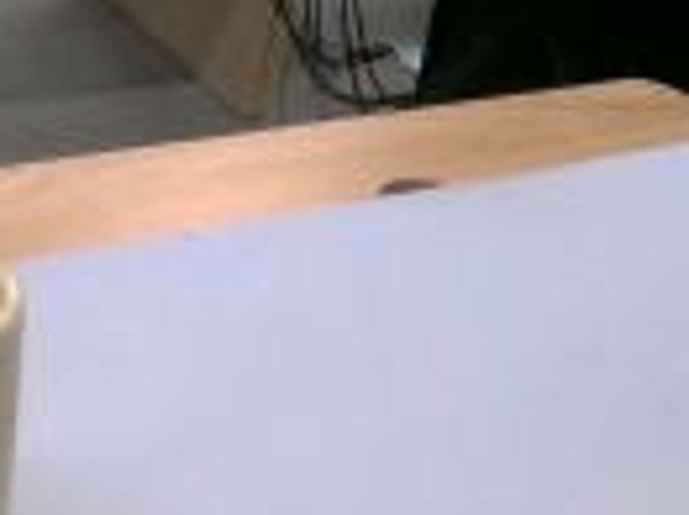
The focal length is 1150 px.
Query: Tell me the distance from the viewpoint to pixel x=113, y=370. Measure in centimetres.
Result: The depth is 38.3 centimetres.
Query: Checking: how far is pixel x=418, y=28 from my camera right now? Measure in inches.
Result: Its depth is about 86.7 inches.
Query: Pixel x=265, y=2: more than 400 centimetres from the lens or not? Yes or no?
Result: No
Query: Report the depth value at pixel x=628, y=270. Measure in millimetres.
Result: Its depth is about 514 millimetres.
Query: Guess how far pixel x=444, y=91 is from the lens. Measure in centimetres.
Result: 165.1 centimetres, roughly.
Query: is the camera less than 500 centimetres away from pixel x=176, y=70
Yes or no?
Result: Yes
